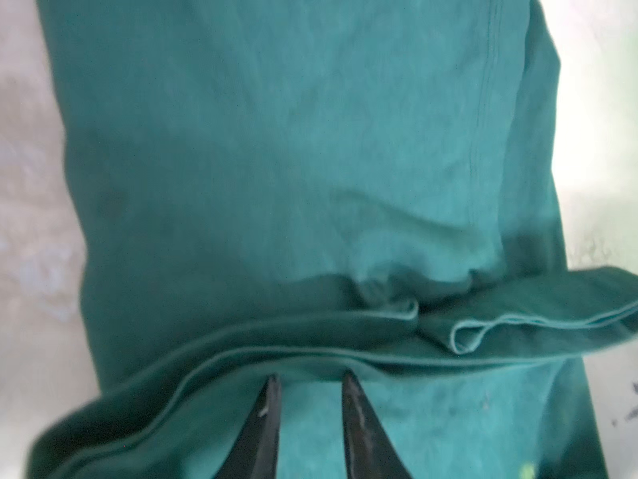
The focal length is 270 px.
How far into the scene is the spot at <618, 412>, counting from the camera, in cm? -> 20.9 centimetres
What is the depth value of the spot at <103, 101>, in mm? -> 96 millimetres
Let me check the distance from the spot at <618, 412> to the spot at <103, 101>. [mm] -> 364 millimetres
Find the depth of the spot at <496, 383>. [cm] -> 15.0 centimetres
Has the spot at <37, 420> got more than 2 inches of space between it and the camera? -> yes
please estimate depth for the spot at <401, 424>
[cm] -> 13.3 centimetres
